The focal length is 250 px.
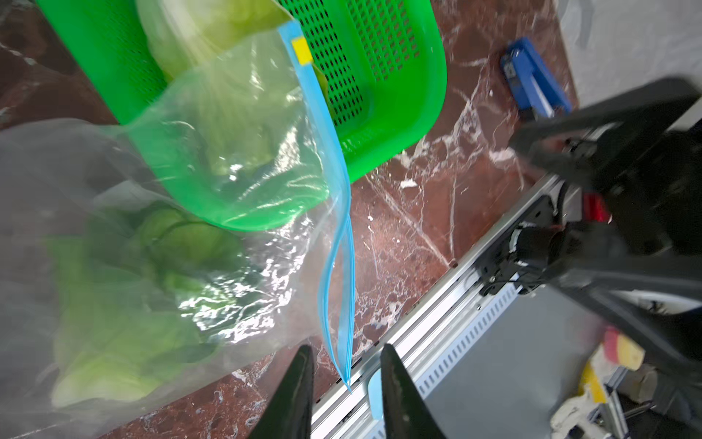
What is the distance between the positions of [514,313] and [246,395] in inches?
18.24

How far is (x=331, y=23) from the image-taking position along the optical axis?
0.29 meters

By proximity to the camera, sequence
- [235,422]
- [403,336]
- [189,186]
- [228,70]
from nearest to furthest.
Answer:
[228,70] < [189,186] < [235,422] < [403,336]

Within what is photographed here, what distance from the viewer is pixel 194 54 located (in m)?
0.17

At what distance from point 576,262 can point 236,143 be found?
7.89 inches

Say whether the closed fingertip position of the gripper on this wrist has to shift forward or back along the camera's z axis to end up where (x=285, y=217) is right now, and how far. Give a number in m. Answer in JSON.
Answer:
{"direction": "forward", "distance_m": 0.105}

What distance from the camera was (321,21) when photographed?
0.935ft

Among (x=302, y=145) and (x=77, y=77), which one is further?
(x=77, y=77)

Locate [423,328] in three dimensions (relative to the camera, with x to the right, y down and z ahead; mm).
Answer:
(117, 163, 388)

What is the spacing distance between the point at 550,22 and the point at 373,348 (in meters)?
0.59

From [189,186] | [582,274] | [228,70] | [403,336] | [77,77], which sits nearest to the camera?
[582,274]

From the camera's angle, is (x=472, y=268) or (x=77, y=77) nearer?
(x=77, y=77)

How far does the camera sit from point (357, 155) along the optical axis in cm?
23.2

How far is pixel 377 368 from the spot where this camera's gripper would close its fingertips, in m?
0.31

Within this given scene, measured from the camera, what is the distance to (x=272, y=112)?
17.4 centimetres

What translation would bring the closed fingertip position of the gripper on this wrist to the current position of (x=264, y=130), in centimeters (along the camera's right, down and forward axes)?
(-6.2, -11.0, 8.3)

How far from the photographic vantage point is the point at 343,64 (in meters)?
0.30

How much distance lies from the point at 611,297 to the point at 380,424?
384mm

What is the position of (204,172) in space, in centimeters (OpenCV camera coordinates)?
(-10.5, -3.1, 17.8)

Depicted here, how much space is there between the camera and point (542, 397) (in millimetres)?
518

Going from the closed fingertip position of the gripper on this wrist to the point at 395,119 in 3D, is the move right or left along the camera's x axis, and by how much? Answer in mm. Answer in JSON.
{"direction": "right", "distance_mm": 50}

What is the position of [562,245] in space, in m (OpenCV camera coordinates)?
(0.305, 0.037, 0.351)

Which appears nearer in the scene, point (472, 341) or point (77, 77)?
point (77, 77)

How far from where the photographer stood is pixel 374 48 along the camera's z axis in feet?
0.92

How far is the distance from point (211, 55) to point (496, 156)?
414mm

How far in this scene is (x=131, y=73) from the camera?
6.68 inches

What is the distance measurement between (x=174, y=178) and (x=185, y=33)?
9.2 cm
